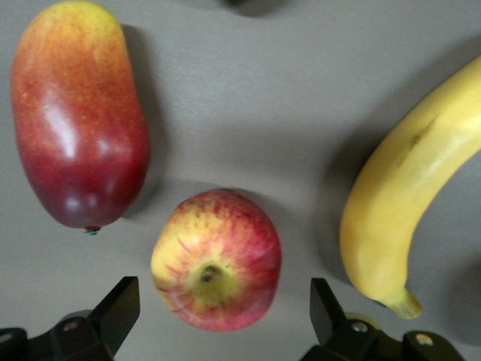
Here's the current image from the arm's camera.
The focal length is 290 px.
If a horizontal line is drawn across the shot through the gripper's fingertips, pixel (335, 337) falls below it.
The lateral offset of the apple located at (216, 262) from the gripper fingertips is 0.3 centimeters left.
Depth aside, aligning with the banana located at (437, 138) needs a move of 11.0 centimeters right and 8.6 centimeters up.
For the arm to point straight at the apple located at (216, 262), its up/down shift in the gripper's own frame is 2.5 centimeters up.
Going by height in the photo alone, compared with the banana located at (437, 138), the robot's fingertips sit lower.
